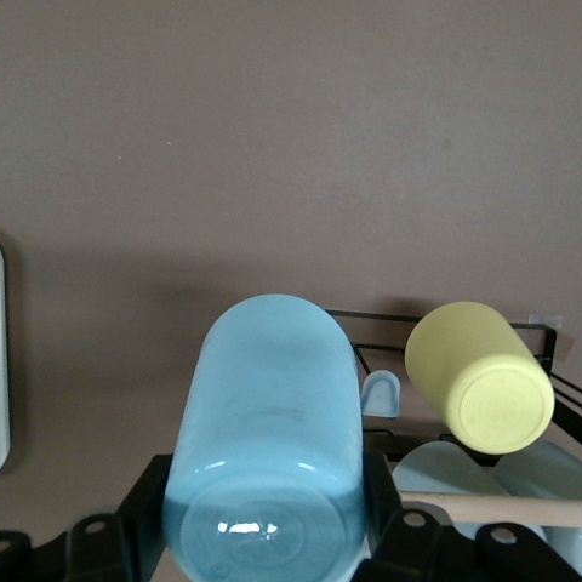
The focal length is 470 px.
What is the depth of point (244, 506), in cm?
12.7
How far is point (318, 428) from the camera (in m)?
0.138
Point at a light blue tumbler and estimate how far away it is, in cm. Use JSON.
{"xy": [269, 449], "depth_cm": 12.8}
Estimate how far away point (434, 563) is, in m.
0.100
